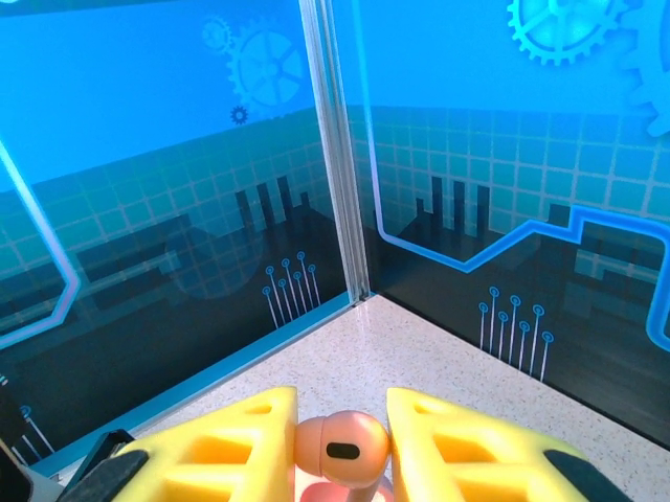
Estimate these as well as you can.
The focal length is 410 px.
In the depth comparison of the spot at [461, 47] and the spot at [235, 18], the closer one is the spot at [461, 47].
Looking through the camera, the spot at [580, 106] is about 450 mm away.
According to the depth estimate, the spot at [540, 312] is 595 mm from the camera.
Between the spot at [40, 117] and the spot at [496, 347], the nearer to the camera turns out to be the spot at [40, 117].
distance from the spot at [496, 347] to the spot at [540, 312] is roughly 126 mm
